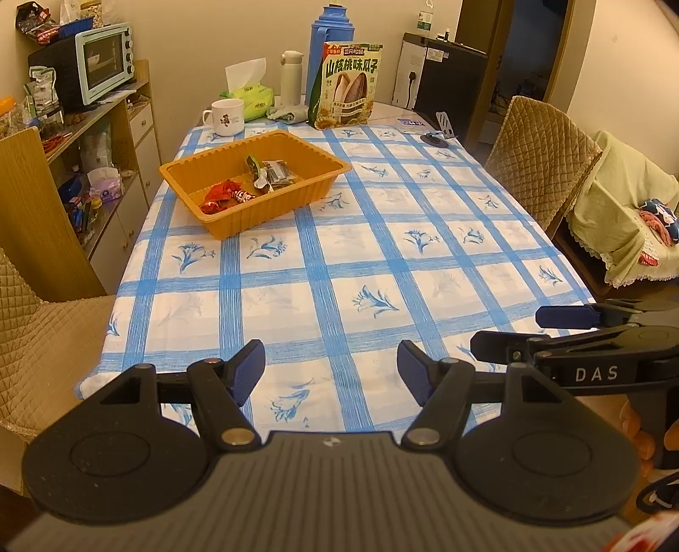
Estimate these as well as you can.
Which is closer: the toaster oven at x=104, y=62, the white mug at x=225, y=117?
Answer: the white mug
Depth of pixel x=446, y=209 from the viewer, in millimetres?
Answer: ~582 millimetres
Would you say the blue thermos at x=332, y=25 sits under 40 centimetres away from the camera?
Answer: no
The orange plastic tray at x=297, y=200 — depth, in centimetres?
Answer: ~50.5 centimetres
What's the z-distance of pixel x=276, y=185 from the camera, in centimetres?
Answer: ~56.1 centimetres
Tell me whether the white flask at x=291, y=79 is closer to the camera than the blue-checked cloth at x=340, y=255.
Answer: no
